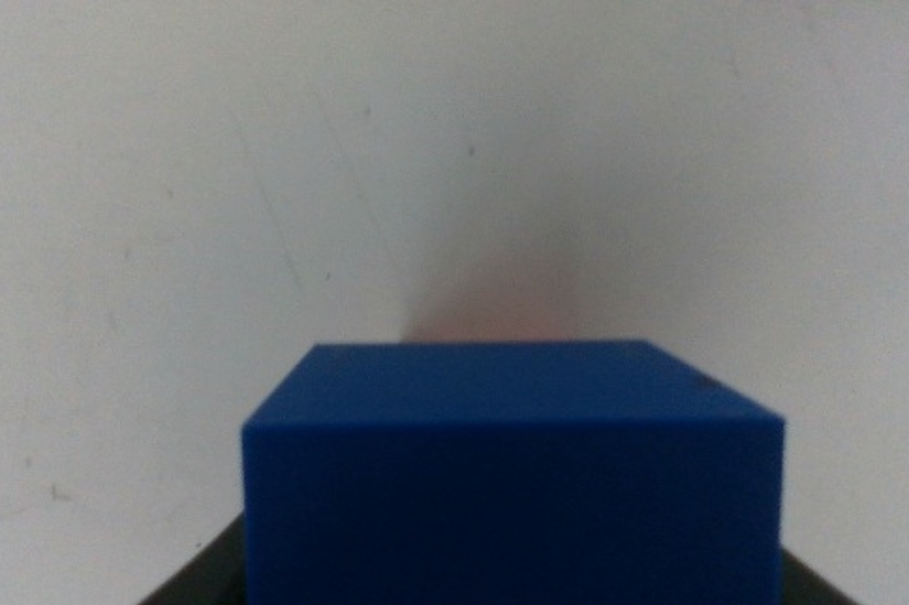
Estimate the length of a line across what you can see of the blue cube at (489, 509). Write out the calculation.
Actual size ≈ 6.2 cm
Endpoints: (245, 509), (778, 509)
Size in pixels = 778 - 245 = 533 px
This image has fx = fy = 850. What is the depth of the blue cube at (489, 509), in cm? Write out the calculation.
Distance = focal length * actual size / size in pixels = 850 * 6.2 / 533 = 9.9 cm
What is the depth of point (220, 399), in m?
0.23
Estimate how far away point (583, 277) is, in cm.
22.9
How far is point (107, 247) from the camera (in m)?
0.23
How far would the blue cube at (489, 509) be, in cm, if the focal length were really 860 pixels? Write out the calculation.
Distance = focal length * actual size / size in pixels = 860 * 6.2 / 533 = 10.0 cm
